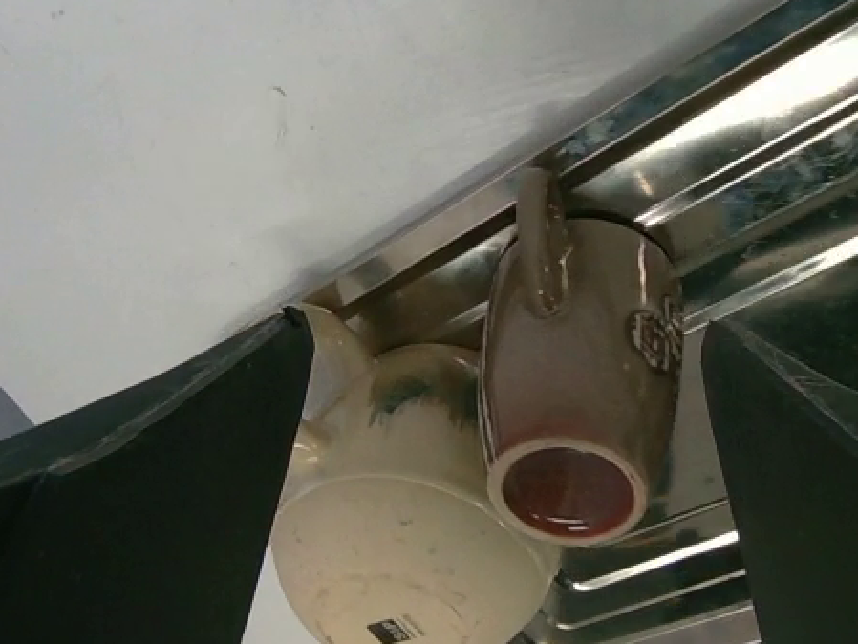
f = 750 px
Centring the brown mug located at (579, 375) horizontally in the photo means moving it to the left.
Vertical direction in the photo, the cream mug located at (407, 547) to the brown mug located at (579, 375): up.
To place the cream mug located at (407, 547) at the brown mug located at (579, 375), the robot would have to move it horizontally to the right in the image.
